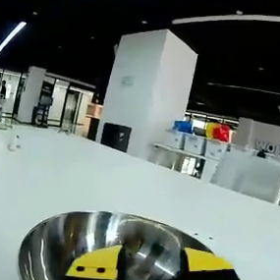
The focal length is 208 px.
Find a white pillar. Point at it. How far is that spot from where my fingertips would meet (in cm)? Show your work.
Where the fingertips would meet: pixel (170, 233), depth ≈ 12.8 cm
White pillar: pixel (146, 89), depth ≈ 287.1 cm
Forward = object depth - fingertip depth = 287.1 - 12.8 = 274.3 cm
Right of the fingertips ≈ -11.2 cm
Down from the fingertips ≈ -89.8 cm
Distance = √(forward² + right² + down²) = √(274.3² + (-11.2)² + (-89.8)²) = 288.8 cm
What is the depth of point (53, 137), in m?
1.35
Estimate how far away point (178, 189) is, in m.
0.82
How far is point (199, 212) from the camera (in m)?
0.60
